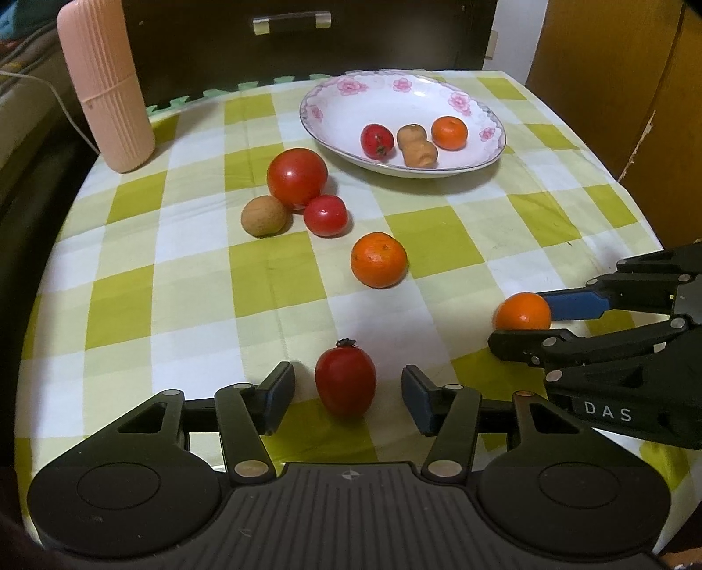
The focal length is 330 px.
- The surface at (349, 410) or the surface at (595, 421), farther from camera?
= surface at (349, 410)
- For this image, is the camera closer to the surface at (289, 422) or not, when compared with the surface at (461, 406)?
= no
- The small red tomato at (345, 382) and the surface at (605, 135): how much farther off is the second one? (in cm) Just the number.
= 40.9
